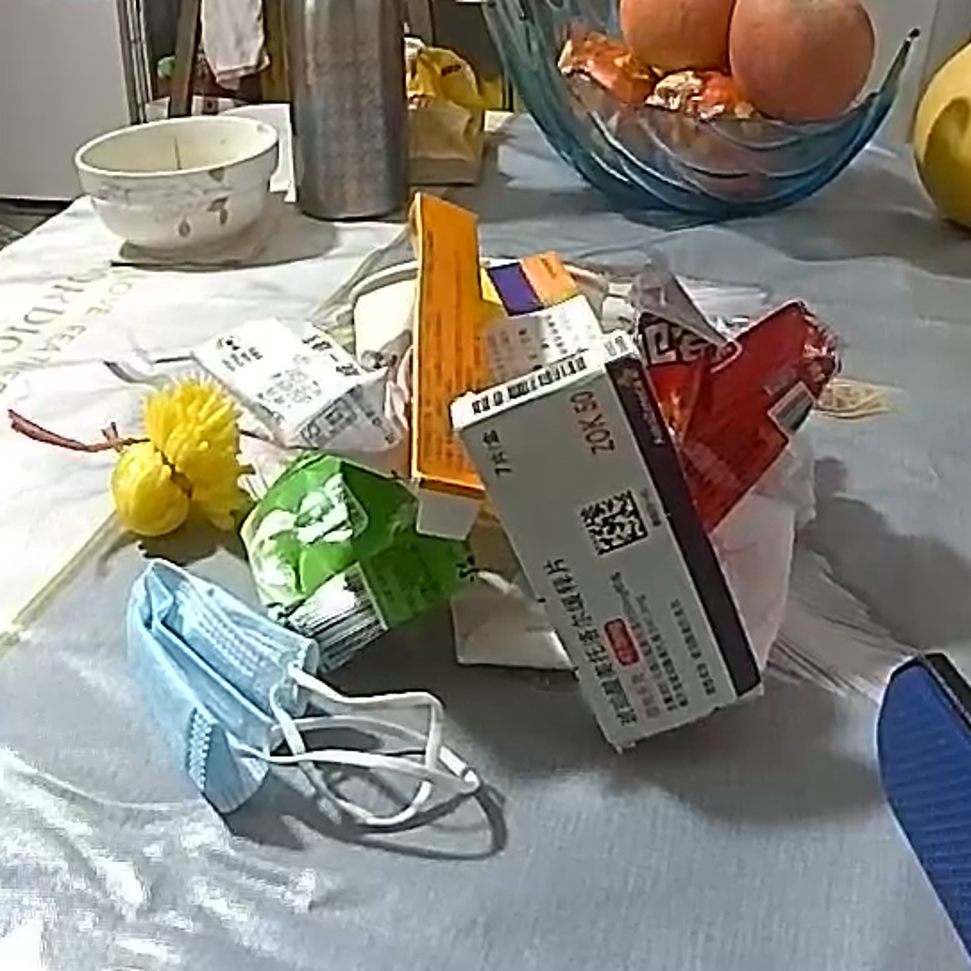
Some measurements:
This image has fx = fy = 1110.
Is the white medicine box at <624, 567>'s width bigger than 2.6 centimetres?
yes
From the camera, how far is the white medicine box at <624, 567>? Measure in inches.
about 10.2 inches
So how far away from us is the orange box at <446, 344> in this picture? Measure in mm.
about 296 millimetres
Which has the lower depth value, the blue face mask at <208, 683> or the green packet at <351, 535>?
the blue face mask
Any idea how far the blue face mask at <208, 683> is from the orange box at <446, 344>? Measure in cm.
about 11.0 centimetres
